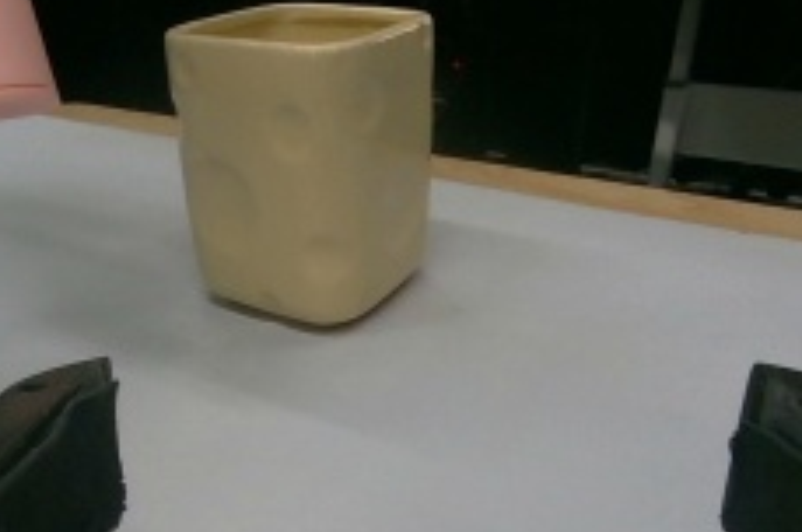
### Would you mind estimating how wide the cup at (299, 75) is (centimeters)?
About 9.7 centimeters, judging by the image.

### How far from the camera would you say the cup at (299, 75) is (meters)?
The camera is 0.250 meters from the cup at (299, 75).

